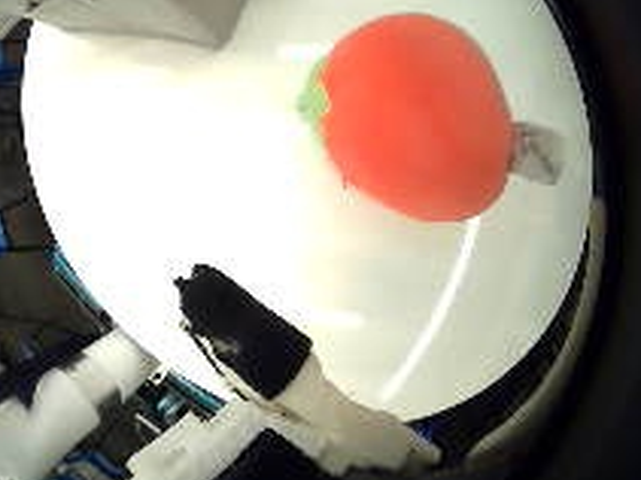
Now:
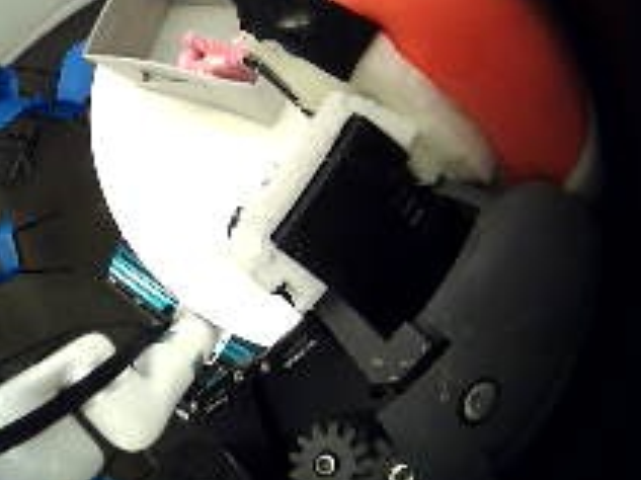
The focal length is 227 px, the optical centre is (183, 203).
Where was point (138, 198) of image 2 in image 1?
[56, 177]
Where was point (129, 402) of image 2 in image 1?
[7, 435]
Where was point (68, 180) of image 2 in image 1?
hidden
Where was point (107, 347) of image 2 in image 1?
out of view
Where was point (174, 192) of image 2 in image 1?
[89, 168]
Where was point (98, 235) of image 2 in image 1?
hidden
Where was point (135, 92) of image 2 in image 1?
[59, 41]
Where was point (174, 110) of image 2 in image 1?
[93, 54]
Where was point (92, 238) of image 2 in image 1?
hidden
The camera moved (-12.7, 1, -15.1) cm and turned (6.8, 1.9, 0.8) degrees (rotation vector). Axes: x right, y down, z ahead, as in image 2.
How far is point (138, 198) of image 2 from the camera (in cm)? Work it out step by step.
Match in image 1: (56, 177)
Lens distortion: too large to triangulate
Depth by eye ~ 50.1 cm
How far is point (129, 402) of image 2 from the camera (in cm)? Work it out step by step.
Match in image 1: (7, 435)
Lens distortion: too large to triangulate
Depth by eye ~ 24.0 cm
